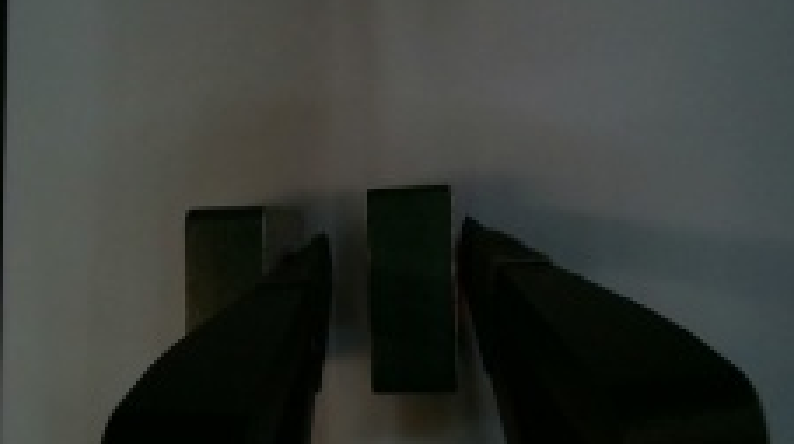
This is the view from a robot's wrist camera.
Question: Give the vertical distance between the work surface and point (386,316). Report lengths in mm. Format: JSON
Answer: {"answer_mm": 35}

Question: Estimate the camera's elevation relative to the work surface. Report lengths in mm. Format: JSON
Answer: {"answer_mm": 163}

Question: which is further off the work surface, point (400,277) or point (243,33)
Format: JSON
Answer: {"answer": "point (400,277)"}

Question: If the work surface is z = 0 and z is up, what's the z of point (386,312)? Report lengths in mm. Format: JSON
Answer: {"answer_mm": 35}

